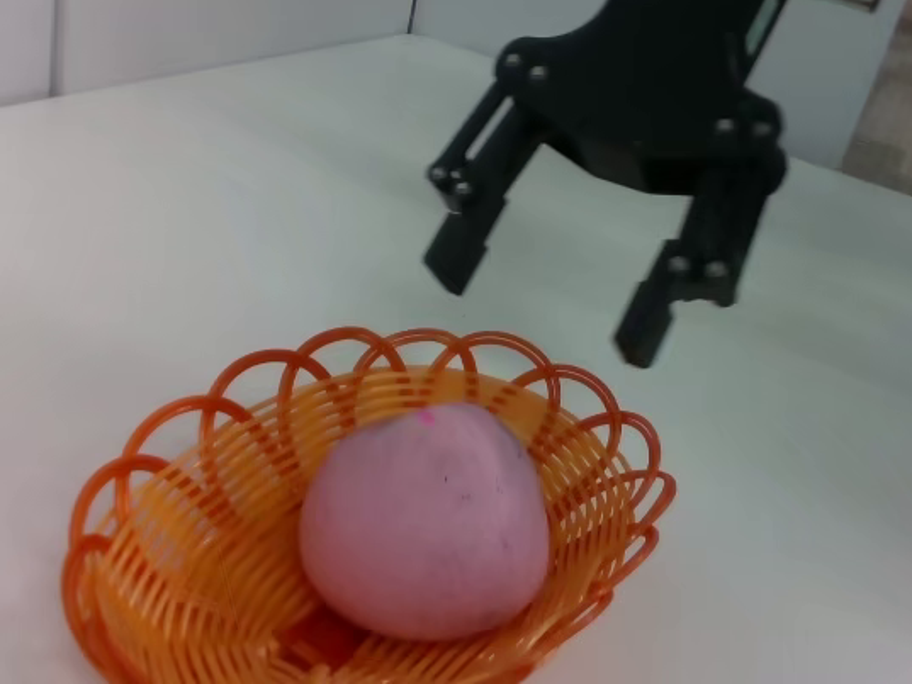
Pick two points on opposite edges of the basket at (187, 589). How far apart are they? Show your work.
Real size ≈ 14.5 cm
Edges: (75, 505), (668, 505)
Size in pixels = 668 - 75 = 593 px
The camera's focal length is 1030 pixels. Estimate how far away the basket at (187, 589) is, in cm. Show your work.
Depth = focal length · real size / size in pixels = 1030 · 14.5 / 593 = 25.2 cm
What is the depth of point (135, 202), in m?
0.467
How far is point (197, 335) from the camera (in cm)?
38.1
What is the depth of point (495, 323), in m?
0.442
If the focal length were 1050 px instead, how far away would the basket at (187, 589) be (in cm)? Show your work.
Depth = focal length · real size / size in pixels = 1050 · 14.5 / 593 = 25.7 cm
